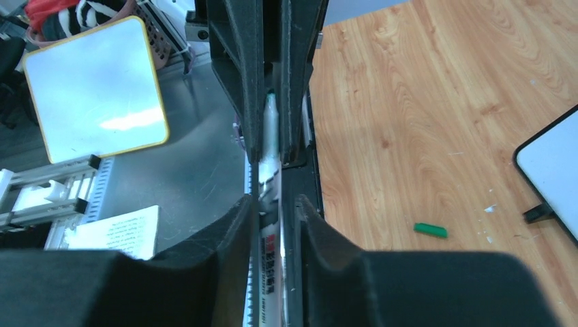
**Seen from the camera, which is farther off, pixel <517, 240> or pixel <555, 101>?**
That's pixel <555, 101>.

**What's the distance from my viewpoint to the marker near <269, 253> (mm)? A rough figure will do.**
About 131 millimeters from the camera.

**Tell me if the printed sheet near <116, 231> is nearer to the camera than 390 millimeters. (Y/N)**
N

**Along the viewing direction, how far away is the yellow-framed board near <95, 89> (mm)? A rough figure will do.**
657 millimeters, roughly.

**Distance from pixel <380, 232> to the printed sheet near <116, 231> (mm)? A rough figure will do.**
Looks like 488 millimeters.

